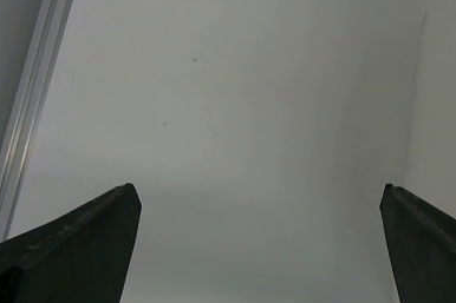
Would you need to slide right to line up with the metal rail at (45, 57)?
no

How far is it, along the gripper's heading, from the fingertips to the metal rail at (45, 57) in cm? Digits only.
28

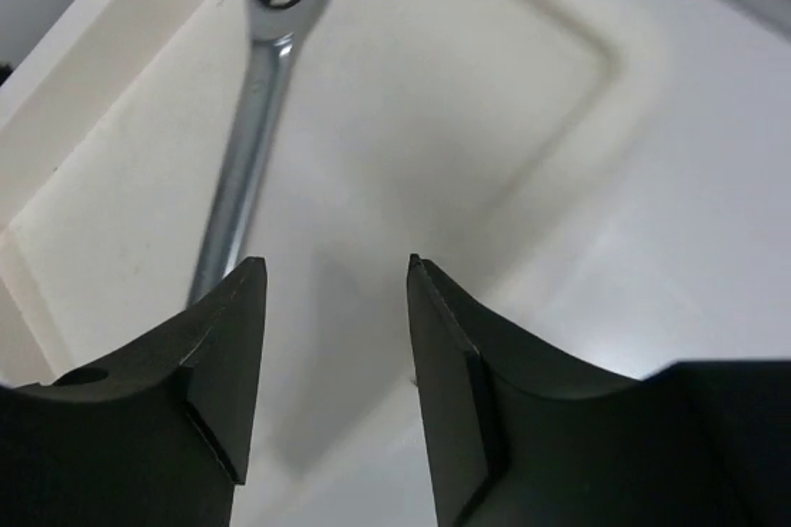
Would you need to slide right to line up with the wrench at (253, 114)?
no

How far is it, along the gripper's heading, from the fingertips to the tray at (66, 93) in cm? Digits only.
11

